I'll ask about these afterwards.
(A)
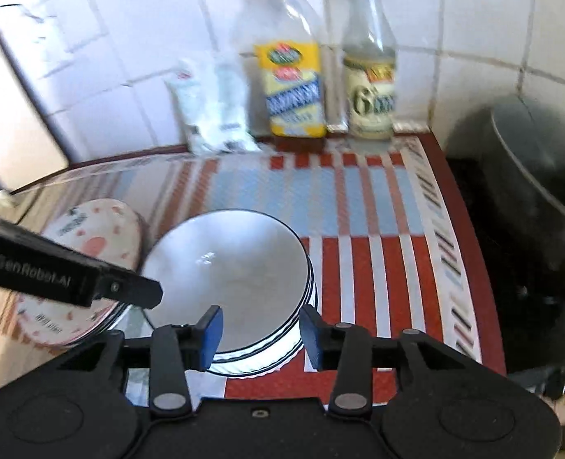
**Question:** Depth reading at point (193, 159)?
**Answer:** 17.5 inches

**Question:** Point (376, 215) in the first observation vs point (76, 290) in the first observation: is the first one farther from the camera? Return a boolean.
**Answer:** True

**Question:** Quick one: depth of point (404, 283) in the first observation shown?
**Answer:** 11.0 inches

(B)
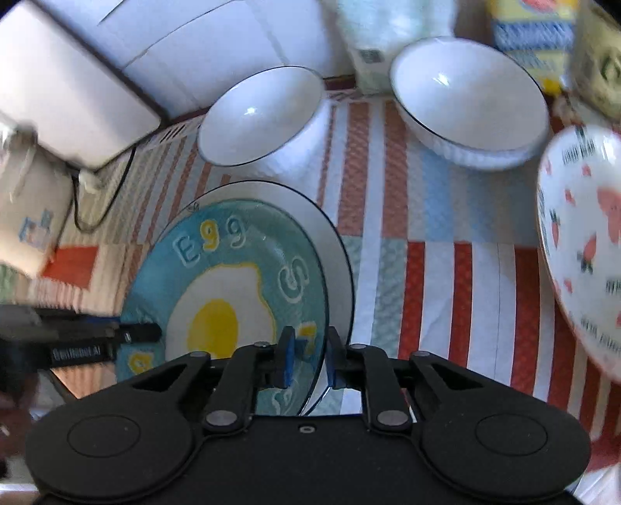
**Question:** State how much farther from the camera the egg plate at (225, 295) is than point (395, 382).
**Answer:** 5.1 inches

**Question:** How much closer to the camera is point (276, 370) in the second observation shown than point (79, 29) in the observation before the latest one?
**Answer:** 8.2 inches

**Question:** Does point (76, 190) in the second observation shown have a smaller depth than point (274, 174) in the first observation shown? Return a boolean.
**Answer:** False

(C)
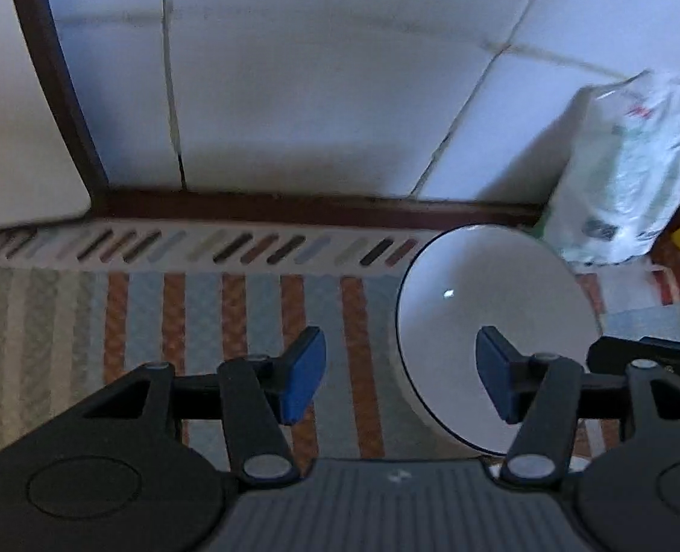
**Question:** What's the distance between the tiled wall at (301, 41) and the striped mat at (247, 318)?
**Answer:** 5.8 inches

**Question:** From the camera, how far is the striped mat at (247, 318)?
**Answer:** 9.8 inches

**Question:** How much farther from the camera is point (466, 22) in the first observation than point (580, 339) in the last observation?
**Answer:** 2.2 inches

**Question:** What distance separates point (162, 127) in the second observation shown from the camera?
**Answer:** 14.4 inches

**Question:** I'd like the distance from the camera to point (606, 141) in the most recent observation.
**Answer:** 8.7 inches

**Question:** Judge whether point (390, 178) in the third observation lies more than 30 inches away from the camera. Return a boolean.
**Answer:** False

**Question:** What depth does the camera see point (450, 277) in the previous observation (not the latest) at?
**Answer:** 7.2 inches

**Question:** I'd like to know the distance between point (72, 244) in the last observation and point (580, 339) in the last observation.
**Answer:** 11.9 inches

